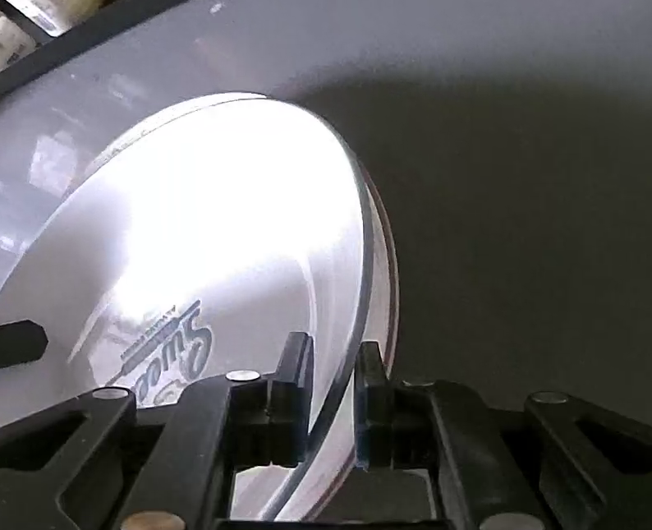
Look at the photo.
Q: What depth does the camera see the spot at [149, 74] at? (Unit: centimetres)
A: 33.7 cm
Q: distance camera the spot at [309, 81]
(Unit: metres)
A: 0.277 m
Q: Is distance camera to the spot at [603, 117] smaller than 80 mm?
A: no
